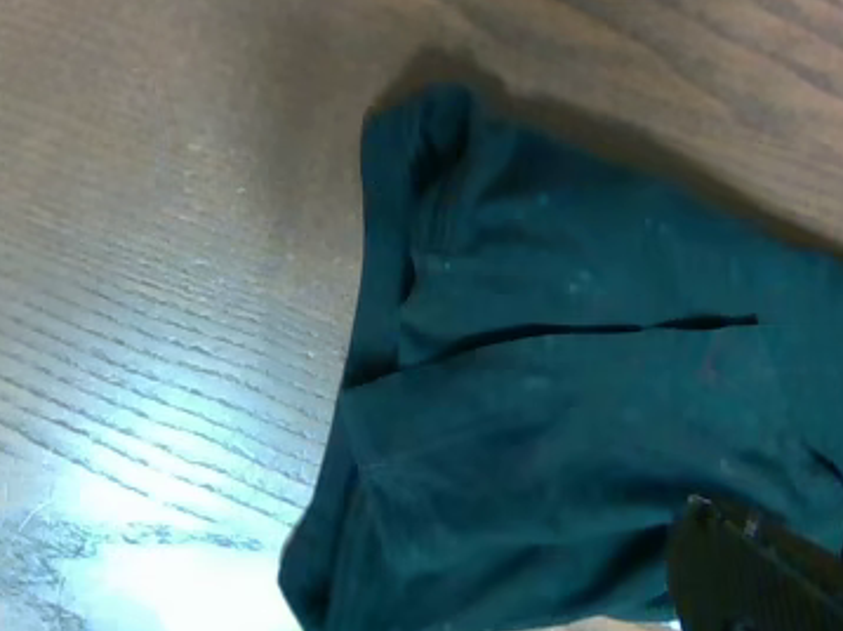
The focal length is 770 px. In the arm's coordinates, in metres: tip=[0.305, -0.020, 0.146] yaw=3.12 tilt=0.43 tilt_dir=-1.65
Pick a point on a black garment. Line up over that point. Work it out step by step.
Black garment: at (618, 359)
Spot straight below the gripper: (299, 358)
Offset right in the image ≈ 0.103 m
Offset up in the image ≈ 0.001 m
Image right, in the arm's axes = (cos(yaw), sin(yaw)) = (cos(3.12), sin(3.12)) = (-1.000, 0.022)
Image up, in the arm's axes = (-sin(yaw), cos(yaw)) = (-0.022, -1.000)
Move = offset right × image right + offset up × image up = 0.103 × (-1.000, 0.022) + 0.001 × (-0.022, -1.000) = (-0.103, 0.001) m
New position = tip + move = (0.305, -0.020) + (-0.103, 0.001) = (0.202, -0.019) m
Distance to move = √((-0.103)² + 0.001²) = 0.103 m
Already lined up (within 0.02 m)? 0.103 ≥ 0.02, so no
